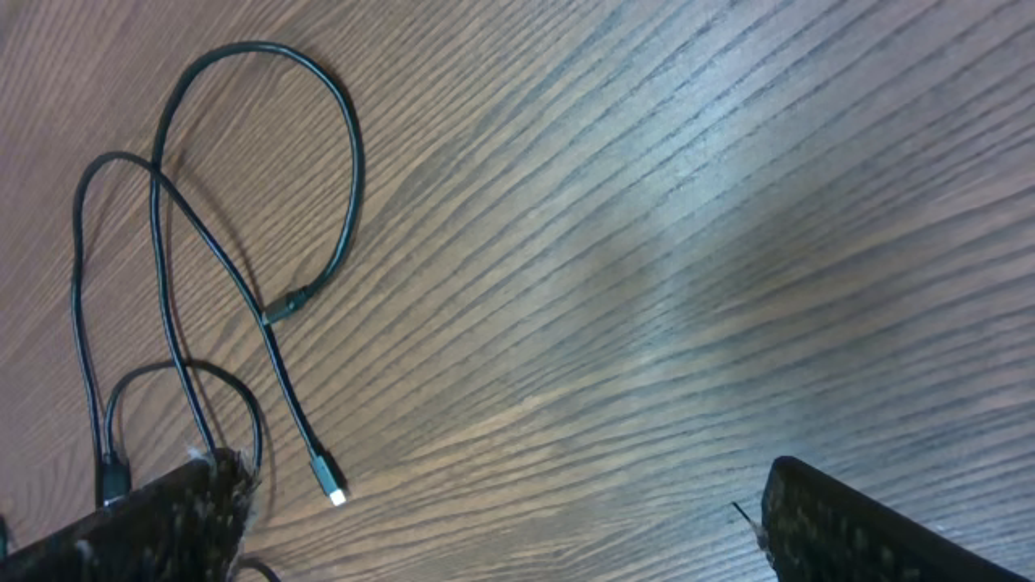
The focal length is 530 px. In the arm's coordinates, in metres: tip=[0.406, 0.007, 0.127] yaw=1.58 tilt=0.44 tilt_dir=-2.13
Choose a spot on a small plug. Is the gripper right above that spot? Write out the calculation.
Small plug: pixel (329, 476)
Spot straight below the gripper: (634, 312)
Error right in the picture ≈ -0.168 m
Error up in the picture ≈ -0.113 m
Picture right, in the arm's axes = (cos(yaw), sin(yaw)) = (cos(1.58), sin(1.58)) = (-0.009, 1.000)
Picture up, in the arm's axes = (-sin(yaw), cos(yaw)) = (-1.000, -0.009)
Move = error right * picture right + error up * picture up = -0.168 * (-0.009, 1.000) + (-0.113) * (-1.000, -0.009) = (0.115, -0.167) m
Goal = tip + move = (0.406, 0.007) + (0.115, -0.167) = (0.521, -0.160) m
Length of the move = sqrt(0.115^2 + (-0.167)^2) = 0.203 m
Lined up (within 0.02 m)? 0.203 >= 0.02, so no
